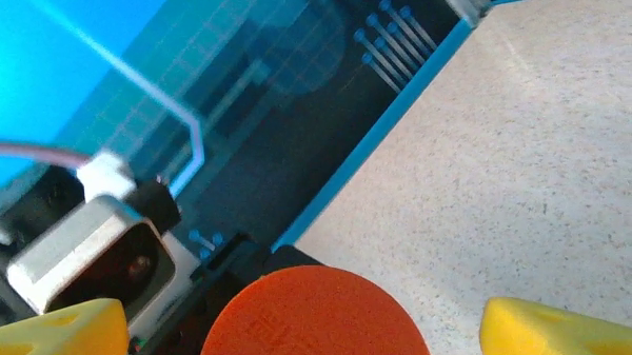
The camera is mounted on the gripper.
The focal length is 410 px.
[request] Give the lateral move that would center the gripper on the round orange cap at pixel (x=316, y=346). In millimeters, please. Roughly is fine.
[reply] The off-center distance of the round orange cap at pixel (x=316, y=346) from the gripper centerline is 3 mm right.
